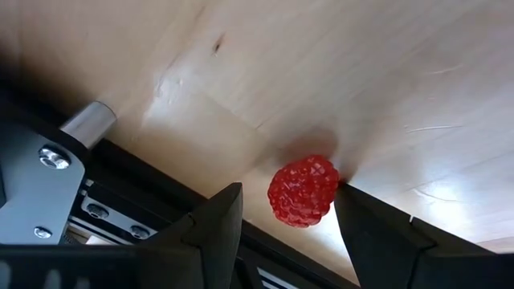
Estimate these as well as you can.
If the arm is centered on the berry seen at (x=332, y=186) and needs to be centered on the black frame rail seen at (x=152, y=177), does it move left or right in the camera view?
Left.
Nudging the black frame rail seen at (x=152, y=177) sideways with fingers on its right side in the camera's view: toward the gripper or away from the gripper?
Away from the gripper.
